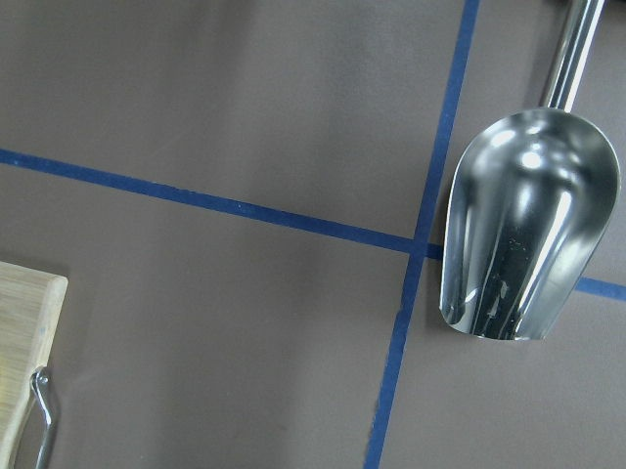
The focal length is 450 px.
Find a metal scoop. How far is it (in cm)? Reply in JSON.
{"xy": [528, 220], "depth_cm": 28.5}
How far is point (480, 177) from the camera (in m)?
0.288
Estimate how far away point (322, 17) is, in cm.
32.3
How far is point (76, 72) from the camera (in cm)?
32.4
